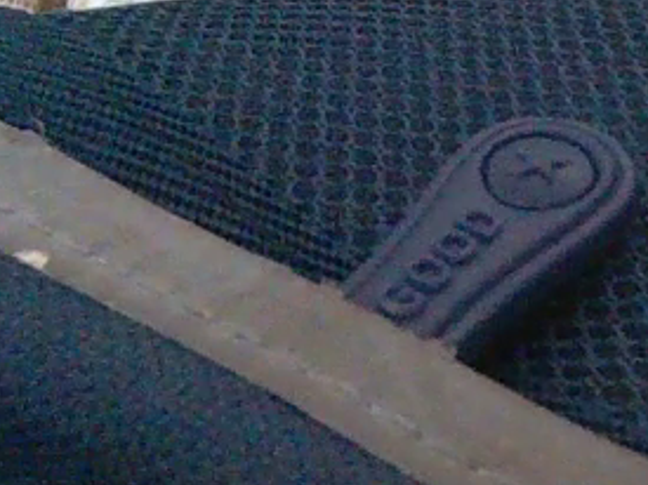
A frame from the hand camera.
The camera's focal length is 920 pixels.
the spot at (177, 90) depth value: 8.2cm
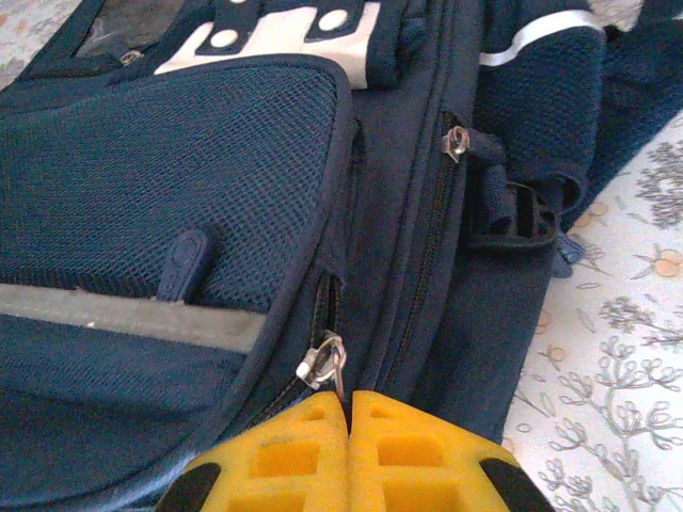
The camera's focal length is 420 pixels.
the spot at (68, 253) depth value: 13.1cm
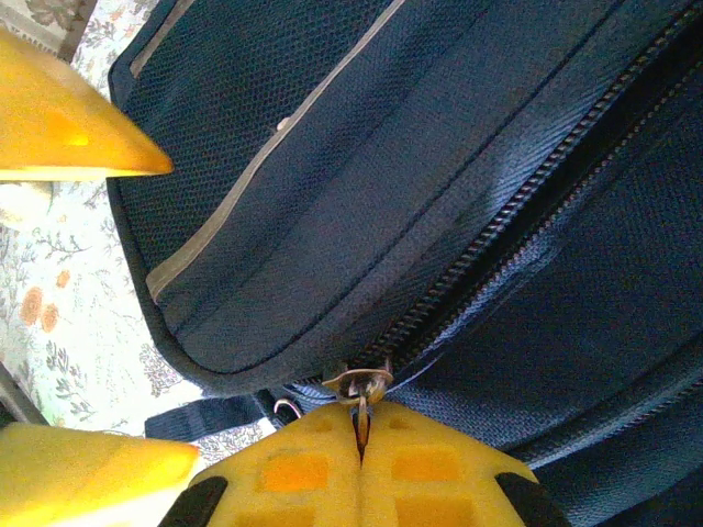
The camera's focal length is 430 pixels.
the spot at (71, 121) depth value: 7.0cm
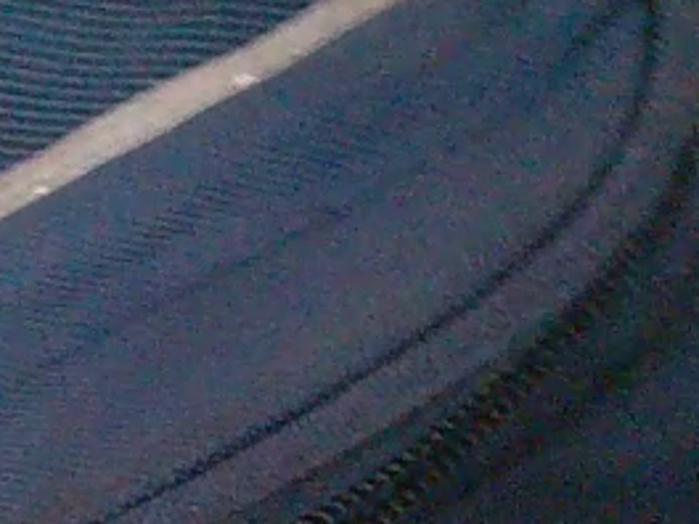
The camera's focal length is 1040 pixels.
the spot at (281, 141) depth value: 12.2cm
